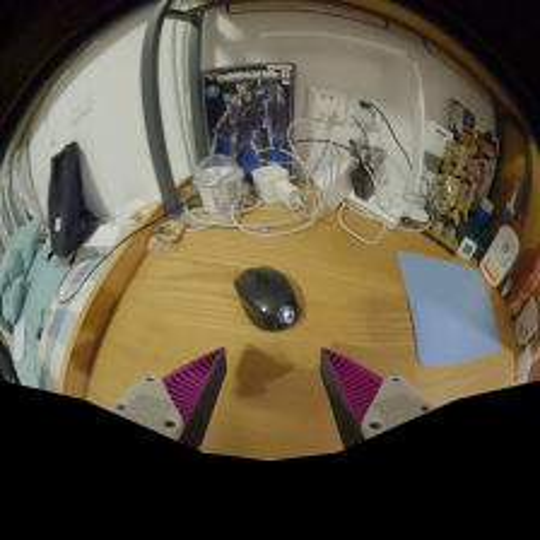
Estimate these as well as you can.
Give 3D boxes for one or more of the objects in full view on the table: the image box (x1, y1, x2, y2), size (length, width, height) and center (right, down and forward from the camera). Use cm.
- black computer mouse: [234, 268, 299, 330]; [8.2, 5.9, 3.4]; [-0.4, 3.7, 25.3] cm

